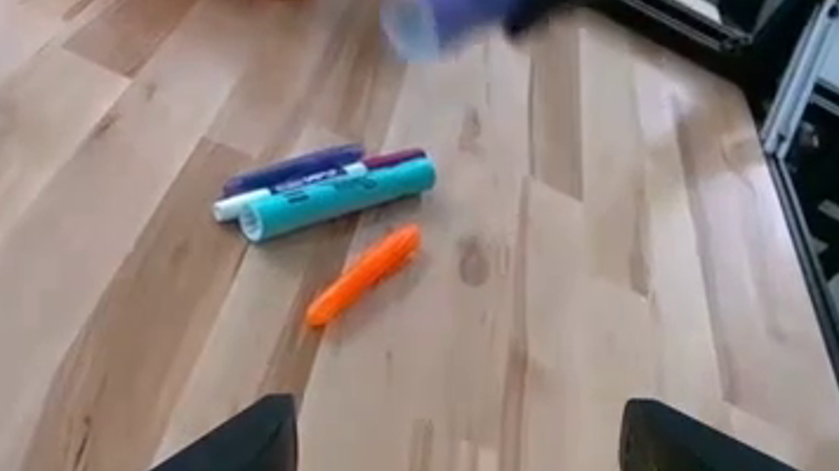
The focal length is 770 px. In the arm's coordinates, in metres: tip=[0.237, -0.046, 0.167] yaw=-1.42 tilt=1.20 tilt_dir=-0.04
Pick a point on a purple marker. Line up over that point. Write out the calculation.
Purple marker: pixel (338, 156)
Going straight down, the gripper lands: below the image
Error right in the image ≈ 0.014 m
Error up in the image ≈ 0.274 m
Image right, in the arm's axes = (cos(yaw), sin(yaw)) = (cos(-1.42), sin(-1.42)) = (0.150, -0.989)
Image up, in the arm's axes = (-sin(yaw), cos(yaw)) = (0.989, 0.150)
Move = error right × image right + error up × image up = 0.014 × (0.150, -0.989) + 0.274 × (0.989, 0.150) = (0.273, 0.027) m
Target = tip + move = (0.237, -0.046) + (0.273, 0.027) = (0.510, -0.019) m
Length of the move = √(0.273² + 0.027²) = 0.274 m
Lined up to begin with (within 0.02 m)? 0.274 ≥ 0.02, so no
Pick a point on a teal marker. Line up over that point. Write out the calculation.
Teal marker: pixel (328, 201)
Going straight down, the gripper lands: below the image
Error right in the image ≈ 0.013 m
Error up in the image ≈ 0.236 m
Image right, in the arm's axes = (cos(yaw), sin(yaw)) = (cos(-1.42), sin(-1.42)) = (0.150, -0.989)
Image up, in the arm's axes = (-sin(yaw), cos(yaw)) = (0.989, 0.150)
Move = error right × image right + error up × image up = 0.013 × (0.150, -0.989) + 0.236 × (0.989, 0.150) = (0.235, 0.023) m
Target = tip + move = (0.237, -0.046) + (0.235, 0.023) = (0.472, -0.023) m
Length of the move = √(0.235² + 0.023²) = 0.236 m
Lined up to begin with (within 0.02 m)? 0.236 ≥ 0.02, so no
